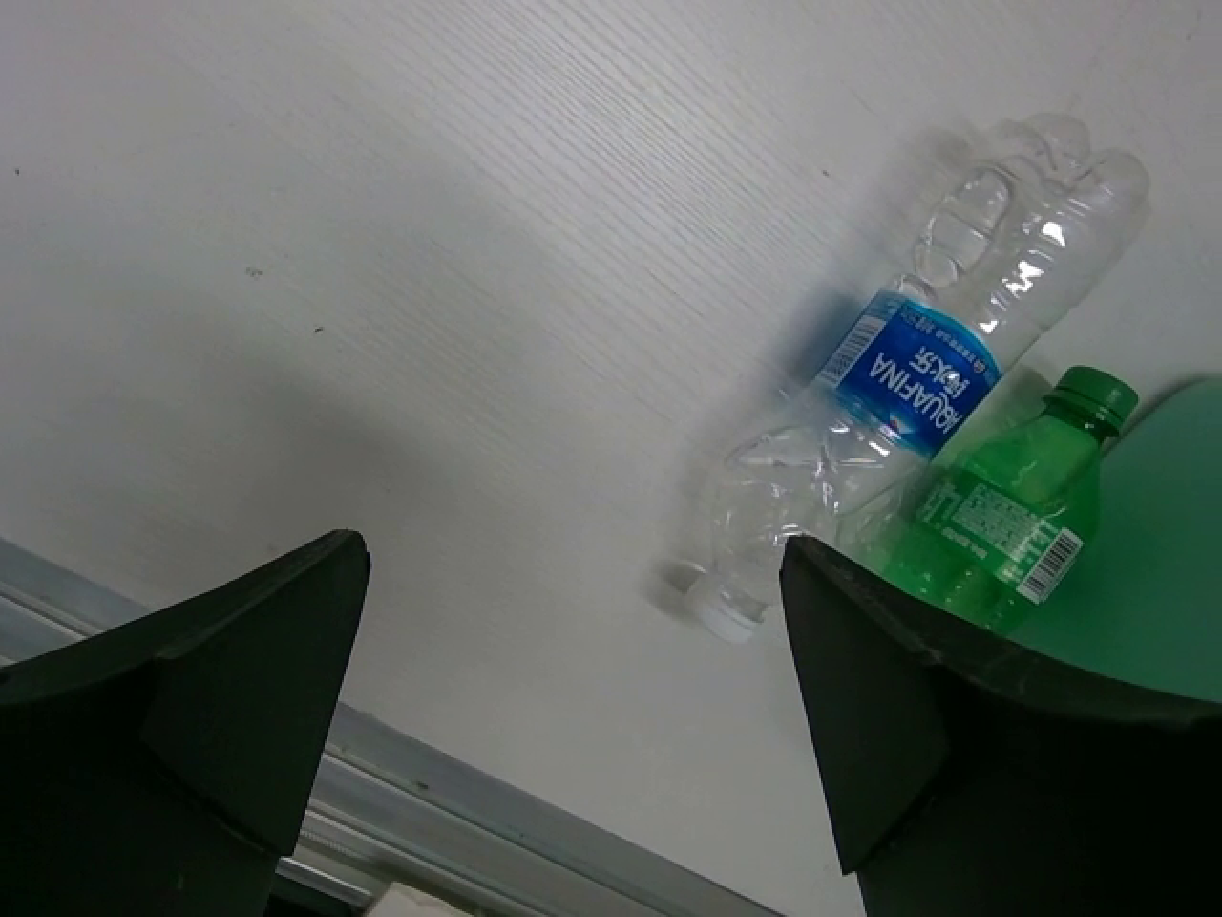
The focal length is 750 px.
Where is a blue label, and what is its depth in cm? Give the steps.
Position in the image: (913, 367)
Edges: (853, 329), (971, 410)
Span in pixels = sqrt((971 - 853)**2 + (410 - 329)**2) = 143 px
True span ~ 5.3 cm
Depth = focal length * true span / span in pixels = 750 * 5.3 / 143 = 27.8 cm
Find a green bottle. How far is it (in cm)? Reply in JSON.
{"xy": [1007, 516], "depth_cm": 29.8}
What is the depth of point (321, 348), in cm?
27.5
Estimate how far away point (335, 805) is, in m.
0.335
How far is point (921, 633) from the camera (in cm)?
9.3
